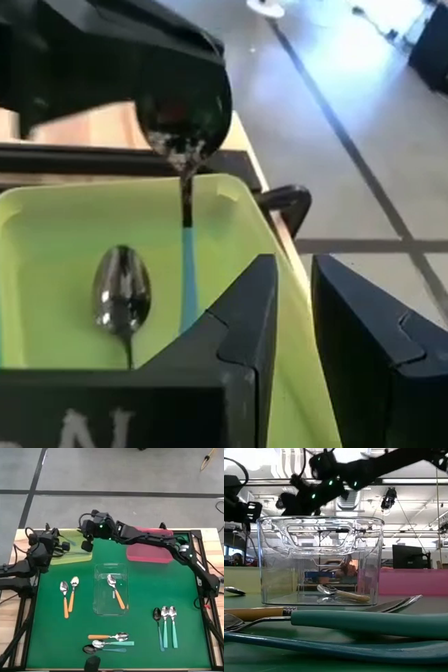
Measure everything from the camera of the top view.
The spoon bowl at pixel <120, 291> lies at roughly three hundred twenty-three millimetres from the camera.
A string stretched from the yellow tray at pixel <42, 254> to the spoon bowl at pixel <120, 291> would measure seventy-eight millimetres.
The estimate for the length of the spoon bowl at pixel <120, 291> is seventy millimetres.
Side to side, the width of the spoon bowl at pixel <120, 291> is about forty millimetres.
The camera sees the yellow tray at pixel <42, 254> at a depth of three hundred forty-eight millimetres.
